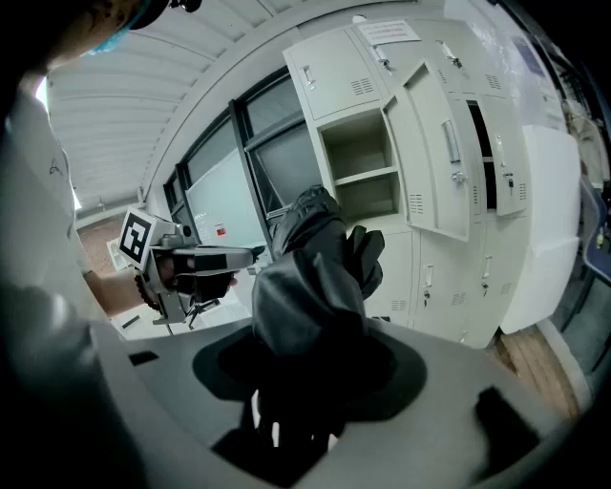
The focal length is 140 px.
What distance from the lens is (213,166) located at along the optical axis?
1.778 metres

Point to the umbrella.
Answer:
(311,271)

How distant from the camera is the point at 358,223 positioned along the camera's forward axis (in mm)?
673

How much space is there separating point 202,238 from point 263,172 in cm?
98.4

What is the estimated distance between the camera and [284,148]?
1.330m

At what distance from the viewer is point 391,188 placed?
708 millimetres

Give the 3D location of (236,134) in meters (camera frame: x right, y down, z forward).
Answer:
(-0.797, -1.246, 1.323)

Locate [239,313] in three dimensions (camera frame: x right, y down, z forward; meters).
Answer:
(-0.678, 0.716, 1.302)

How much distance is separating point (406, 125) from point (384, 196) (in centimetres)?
54.5

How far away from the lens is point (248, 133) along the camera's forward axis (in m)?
1.429

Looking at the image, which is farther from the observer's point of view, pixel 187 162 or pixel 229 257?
pixel 187 162

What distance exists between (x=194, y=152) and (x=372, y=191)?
9.649 feet

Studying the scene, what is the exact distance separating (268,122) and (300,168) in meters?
0.694

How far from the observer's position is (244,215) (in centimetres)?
175.1

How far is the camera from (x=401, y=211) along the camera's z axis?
1.933 ft

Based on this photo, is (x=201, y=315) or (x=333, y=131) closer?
(x=333, y=131)

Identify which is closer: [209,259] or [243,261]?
[209,259]

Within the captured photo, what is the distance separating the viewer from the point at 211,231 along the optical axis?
119.1cm
